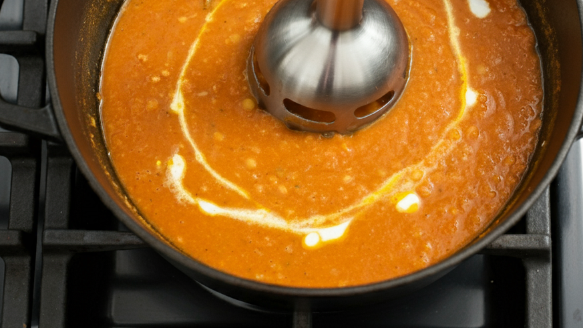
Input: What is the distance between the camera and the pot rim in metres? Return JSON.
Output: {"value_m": 0.461}
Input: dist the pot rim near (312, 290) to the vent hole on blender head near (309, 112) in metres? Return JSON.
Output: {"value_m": 0.121}
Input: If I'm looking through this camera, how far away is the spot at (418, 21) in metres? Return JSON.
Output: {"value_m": 0.586}
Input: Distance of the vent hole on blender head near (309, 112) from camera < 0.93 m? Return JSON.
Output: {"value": true}
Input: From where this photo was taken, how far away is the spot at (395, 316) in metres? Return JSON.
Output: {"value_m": 0.558}
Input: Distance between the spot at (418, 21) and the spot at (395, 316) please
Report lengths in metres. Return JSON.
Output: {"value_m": 0.154}
